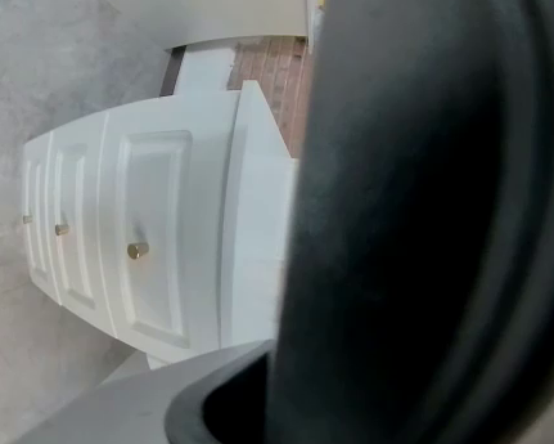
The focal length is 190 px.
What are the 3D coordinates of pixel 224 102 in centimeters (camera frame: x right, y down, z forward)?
(-5.9, -13.0, 19.7)

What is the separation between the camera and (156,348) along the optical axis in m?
0.25

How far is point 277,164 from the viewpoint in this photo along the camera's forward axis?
1.187 feet

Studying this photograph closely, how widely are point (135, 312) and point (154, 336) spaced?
0.05 m

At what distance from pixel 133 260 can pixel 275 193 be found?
27.1cm

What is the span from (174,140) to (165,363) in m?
0.33

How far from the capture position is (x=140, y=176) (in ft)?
0.74

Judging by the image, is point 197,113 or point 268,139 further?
point 268,139

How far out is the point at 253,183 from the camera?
0.849ft

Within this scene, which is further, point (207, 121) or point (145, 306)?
point (145, 306)

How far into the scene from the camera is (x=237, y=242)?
22.4cm

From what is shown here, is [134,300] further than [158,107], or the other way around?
[134,300]

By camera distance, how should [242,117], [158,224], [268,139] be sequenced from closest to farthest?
[242,117]
[158,224]
[268,139]

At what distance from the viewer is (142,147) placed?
0.22 m

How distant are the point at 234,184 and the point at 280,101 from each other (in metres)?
0.77

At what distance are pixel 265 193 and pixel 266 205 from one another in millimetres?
23

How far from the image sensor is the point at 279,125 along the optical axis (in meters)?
0.81

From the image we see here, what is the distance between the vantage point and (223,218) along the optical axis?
0.687ft

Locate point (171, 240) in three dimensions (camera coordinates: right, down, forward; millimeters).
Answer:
(-129, 20, 225)

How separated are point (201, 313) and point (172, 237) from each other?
4.00 inches

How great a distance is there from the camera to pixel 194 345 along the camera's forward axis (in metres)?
0.24

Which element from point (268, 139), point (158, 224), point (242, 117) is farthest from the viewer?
point (268, 139)

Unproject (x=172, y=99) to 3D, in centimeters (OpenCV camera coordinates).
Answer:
(-12.8, -14.9, 20.8)
